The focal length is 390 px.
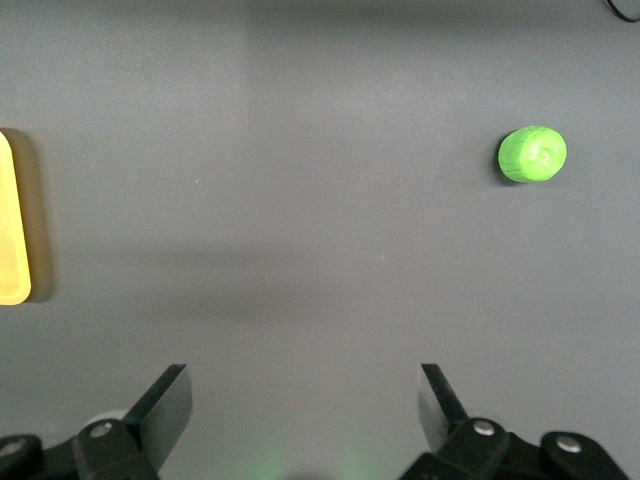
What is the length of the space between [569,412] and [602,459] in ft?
2.252

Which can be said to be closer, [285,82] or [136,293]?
[285,82]

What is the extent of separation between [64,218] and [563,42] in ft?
2.426

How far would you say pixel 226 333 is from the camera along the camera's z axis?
24.20 inches

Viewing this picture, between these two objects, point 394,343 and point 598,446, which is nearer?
point 598,446

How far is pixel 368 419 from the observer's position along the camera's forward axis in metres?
0.648

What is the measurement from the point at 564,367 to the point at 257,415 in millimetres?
509

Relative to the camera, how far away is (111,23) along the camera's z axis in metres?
0.507

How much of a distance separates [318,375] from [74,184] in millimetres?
472

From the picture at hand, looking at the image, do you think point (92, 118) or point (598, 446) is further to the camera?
point (92, 118)

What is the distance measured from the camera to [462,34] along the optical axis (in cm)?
50.2

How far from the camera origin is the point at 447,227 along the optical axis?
0.565 metres

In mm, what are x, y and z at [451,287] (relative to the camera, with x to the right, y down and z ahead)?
(196, 70, 588)

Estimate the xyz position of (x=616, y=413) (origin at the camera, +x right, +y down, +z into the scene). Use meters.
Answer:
(0.487, 0.285, 0.636)

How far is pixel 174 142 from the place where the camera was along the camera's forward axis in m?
0.543

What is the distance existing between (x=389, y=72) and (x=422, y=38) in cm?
5.9

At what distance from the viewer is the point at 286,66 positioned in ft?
1.692

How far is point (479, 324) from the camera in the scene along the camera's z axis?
23.69 inches

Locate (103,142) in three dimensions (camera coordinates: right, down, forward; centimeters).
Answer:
(-31.1, -14.1, 54.5)

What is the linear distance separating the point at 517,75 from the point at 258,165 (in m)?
0.371

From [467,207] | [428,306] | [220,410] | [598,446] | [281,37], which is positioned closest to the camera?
[598,446]

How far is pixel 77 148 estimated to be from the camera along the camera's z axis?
21.55 inches

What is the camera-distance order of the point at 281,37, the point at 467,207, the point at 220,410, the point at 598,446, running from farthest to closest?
the point at 220,410 → the point at 467,207 → the point at 281,37 → the point at 598,446
